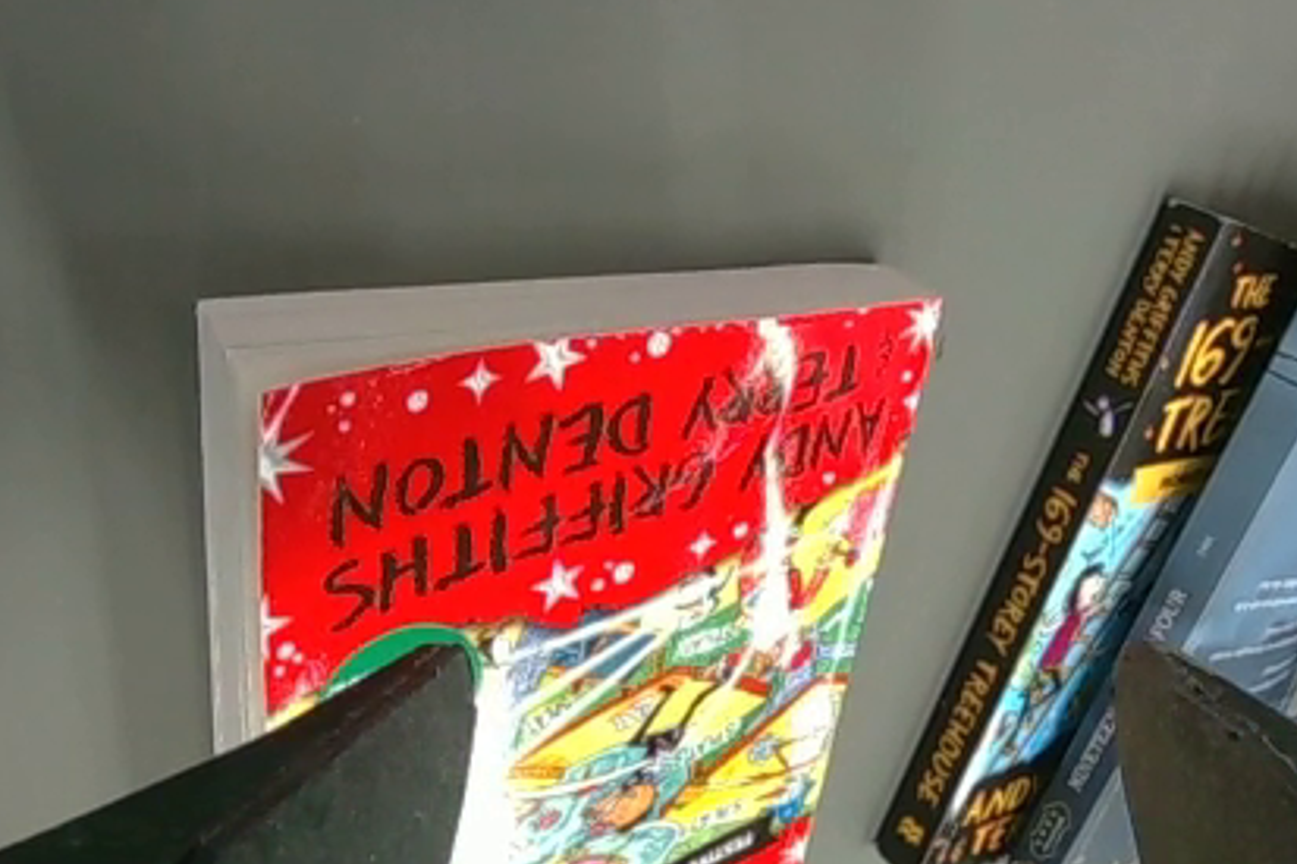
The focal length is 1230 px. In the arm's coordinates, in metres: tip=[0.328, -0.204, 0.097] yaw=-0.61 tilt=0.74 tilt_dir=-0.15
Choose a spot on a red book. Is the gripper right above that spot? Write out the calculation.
Red book: at (582, 614)
Going straight down, the gripper lands at: (549, 484)
Error right in the picture: about 0.004 m
Error up in the picture: about -0.028 m
Picture right, in the arm's axes = (cos(yaw), sin(yaw)) = (cos(-0.61), sin(-0.61)) = (0.820, -0.573)
Picture up, in the arm's axes = (-sin(yaw), cos(yaw)) = (0.573, 0.820)
Move = error right * picture right + error up * picture up = 0.004 * (0.820, -0.573) + (-0.028) * (0.573, 0.820) = (-0.013, -0.025) m
New position = tip + move = (0.328, -0.204) + (-0.013, -0.025) = (0.315, -0.229) m
Distance to move = sqrt((-0.013)^2 + (-0.025)^2) = 0.028 m
Lined up (within 0.02 m)? 0.028 >= 0.02, so no
